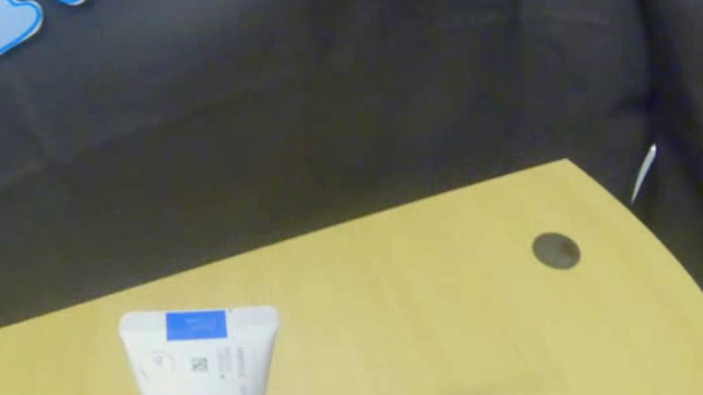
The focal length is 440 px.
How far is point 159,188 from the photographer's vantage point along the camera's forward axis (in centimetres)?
49.2

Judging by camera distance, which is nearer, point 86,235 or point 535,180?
point 86,235

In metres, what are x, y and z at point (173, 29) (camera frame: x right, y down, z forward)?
(-0.162, -0.211, 0.408)

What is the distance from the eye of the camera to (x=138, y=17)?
0.390 metres

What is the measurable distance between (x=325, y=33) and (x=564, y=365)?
1.394 ft

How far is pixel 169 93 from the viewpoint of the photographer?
0.441m

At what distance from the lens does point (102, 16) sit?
377 millimetres

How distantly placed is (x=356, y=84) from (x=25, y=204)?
440 millimetres

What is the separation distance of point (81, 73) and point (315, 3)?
263 millimetres

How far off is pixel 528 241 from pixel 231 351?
437 mm

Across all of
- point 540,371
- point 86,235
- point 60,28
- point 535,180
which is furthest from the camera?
point 535,180

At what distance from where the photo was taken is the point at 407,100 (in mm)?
528

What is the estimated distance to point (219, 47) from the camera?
0.432 meters

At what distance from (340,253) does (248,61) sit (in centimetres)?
25.3

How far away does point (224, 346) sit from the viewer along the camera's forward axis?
91mm

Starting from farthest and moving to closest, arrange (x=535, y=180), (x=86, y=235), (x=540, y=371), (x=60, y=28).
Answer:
(x=535, y=180) > (x=86, y=235) > (x=60, y=28) > (x=540, y=371)

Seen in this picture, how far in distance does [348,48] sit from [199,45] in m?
0.159

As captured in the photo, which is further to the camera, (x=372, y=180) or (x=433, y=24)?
(x=372, y=180)

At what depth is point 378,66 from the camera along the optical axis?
1.632ft

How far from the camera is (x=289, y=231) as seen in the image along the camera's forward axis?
0.572m

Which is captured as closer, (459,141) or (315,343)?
(315,343)

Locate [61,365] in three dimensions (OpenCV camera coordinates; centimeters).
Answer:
(-29.5, 18.9, 34.6)

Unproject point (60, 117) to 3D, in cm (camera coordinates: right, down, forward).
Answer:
(-30.9, -12.6, 41.3)
